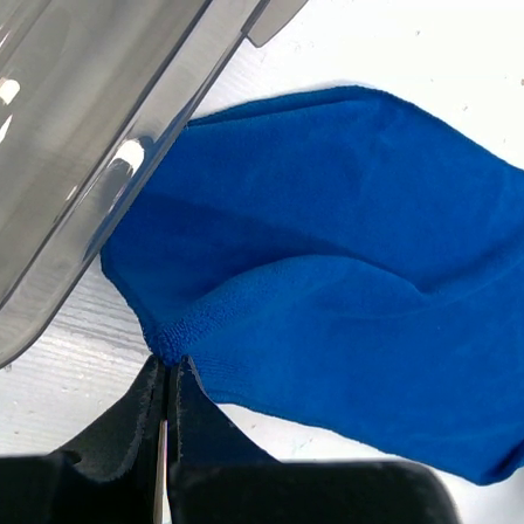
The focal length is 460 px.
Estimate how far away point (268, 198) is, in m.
0.288
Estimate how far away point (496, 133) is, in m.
0.365
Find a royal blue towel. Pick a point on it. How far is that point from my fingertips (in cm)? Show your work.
Where the fingertips would meet: at (172, 360), depth ≈ 14.8 cm
Royal blue towel: at (352, 269), depth ≈ 32.2 cm
Forward = object depth − fingertip depth = 32.2 − 14.8 = 17.4 cm
Right of the fingertips ≈ 11.7 cm
Down from the fingertips ≈ -3.5 cm
Total distance = √(forward² + right² + down²) = √(17.4² + 11.7² + (-3.5)²) = 21.3 cm
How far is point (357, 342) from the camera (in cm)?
34.9
